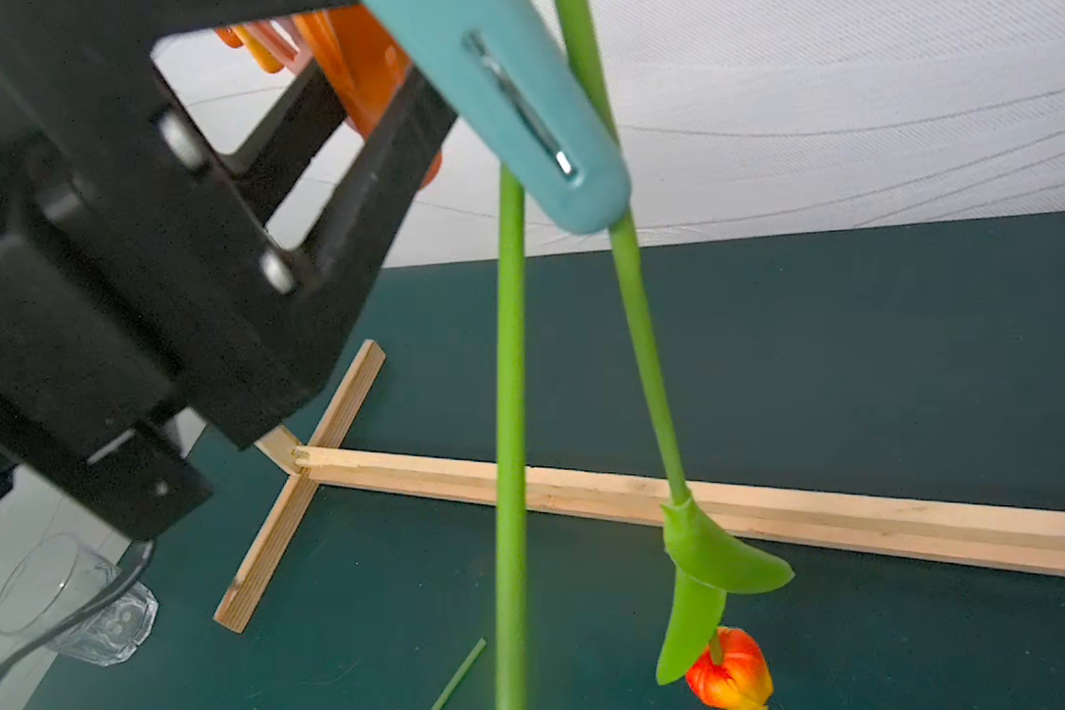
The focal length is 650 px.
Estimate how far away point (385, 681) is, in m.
0.445
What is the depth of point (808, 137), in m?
0.482
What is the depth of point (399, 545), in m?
0.511
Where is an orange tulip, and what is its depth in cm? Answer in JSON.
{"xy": [728, 677], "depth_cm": 32.4}
